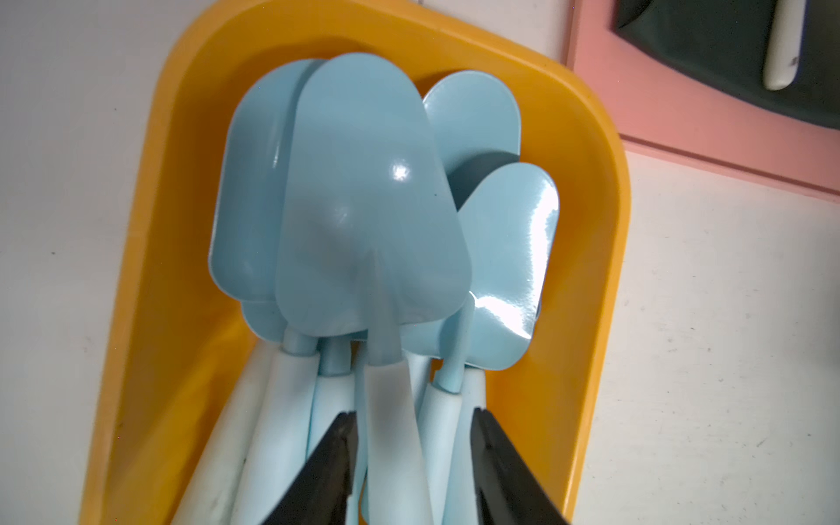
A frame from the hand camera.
Side offset from my fingertips to the blue shovels located at x=372, y=204, in cm? Answer in a sentence.
=> The sideways correction needed to align the end effector with the blue shovels located at x=372, y=204 is 1.5 cm to the left.
Estimate the sideways and vertical offset of the yellow box located at x=591, y=228 from the gripper's line of sight. [cm] Answer in a sentence.
=> Aligning the claw with the yellow box located at x=591, y=228 in the tool frame takes 7.4 cm to the right and 4.2 cm up.
From where this photo was taken, how far away is the yellow box located at x=591, y=228, in cm? Answer in a sentence.
=> The camera is separated from the yellow box located at x=591, y=228 by 12.3 cm.
